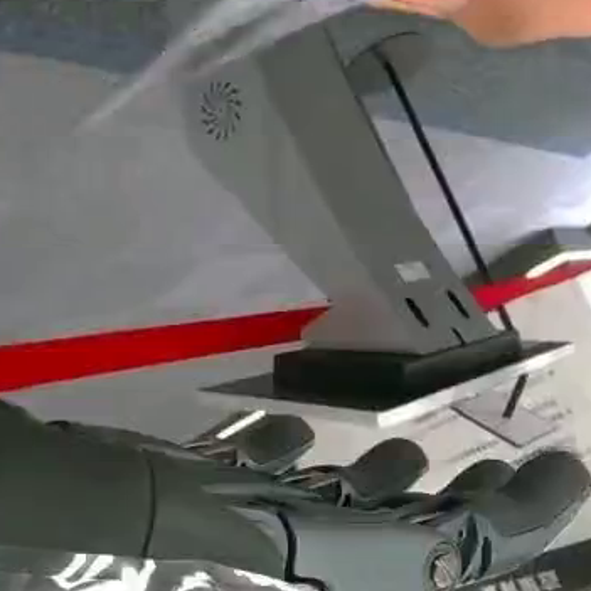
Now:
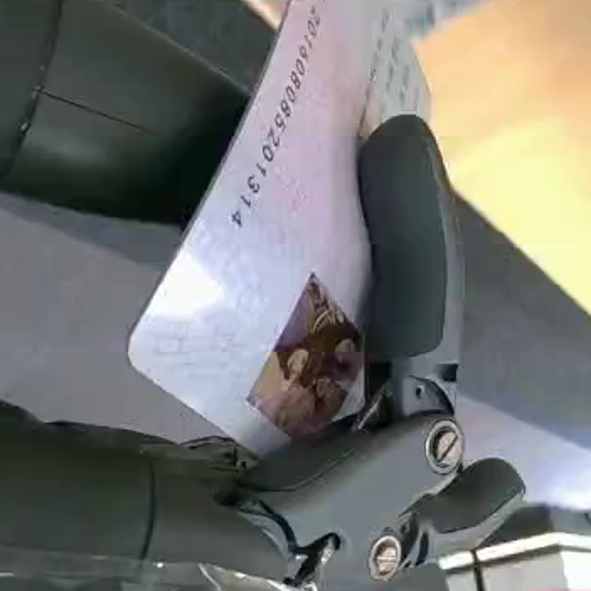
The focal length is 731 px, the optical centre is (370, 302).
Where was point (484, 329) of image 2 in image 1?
[433, 46]
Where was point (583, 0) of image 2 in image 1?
out of view
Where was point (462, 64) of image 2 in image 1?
out of view
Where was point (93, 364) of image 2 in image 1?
[55, 193]
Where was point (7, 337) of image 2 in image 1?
out of view
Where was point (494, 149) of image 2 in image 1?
out of view
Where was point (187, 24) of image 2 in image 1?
out of view
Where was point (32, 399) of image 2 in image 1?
[13, 248]
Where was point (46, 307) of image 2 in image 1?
out of view
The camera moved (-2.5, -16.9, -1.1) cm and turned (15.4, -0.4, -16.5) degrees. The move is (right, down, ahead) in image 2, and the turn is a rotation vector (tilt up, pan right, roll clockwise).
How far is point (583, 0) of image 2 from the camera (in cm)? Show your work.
Same point in image 1: out of view, so can't triangulate
Depth ≈ 24.4 cm
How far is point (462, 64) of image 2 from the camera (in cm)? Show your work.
Same point in image 1: out of view, so can't triangulate
Depth ≈ 26.3 cm
